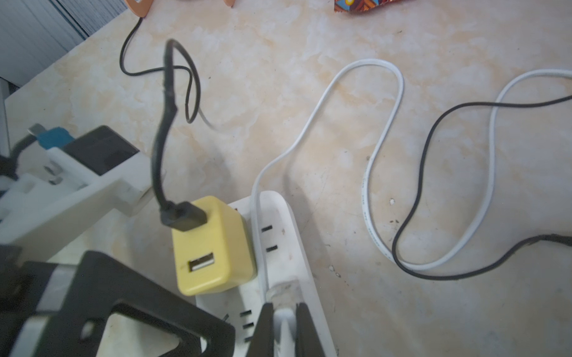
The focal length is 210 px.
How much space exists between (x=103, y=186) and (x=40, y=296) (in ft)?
0.16

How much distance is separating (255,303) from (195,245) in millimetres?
56

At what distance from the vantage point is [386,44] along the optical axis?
0.646ft

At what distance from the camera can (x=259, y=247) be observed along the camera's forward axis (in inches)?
5.11

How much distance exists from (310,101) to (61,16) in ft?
1.28

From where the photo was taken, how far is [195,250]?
9.3 cm

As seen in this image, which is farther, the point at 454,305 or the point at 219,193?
the point at 219,193

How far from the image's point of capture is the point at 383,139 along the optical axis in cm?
16.9

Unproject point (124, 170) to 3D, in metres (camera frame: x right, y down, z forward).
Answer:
(-0.087, -0.004, 0.114)

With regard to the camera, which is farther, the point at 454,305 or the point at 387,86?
the point at 387,86

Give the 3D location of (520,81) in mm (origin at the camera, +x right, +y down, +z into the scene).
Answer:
(178, -69, 161)

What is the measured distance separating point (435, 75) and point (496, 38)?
5.7 cm

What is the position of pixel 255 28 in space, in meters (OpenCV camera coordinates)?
(-0.034, -0.158, 0.242)

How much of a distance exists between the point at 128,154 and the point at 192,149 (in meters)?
0.09

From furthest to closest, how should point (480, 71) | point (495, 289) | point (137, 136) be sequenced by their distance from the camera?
point (137, 136), point (480, 71), point (495, 289)

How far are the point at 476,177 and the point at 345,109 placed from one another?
0.343 feet

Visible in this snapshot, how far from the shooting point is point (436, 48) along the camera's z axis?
18.5 centimetres

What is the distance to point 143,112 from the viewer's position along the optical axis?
0.775 ft

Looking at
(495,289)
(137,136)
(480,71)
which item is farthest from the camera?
(137,136)

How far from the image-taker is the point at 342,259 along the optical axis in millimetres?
146

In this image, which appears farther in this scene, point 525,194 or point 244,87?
point 244,87

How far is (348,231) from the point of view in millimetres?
151

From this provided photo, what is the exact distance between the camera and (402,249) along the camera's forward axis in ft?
0.46
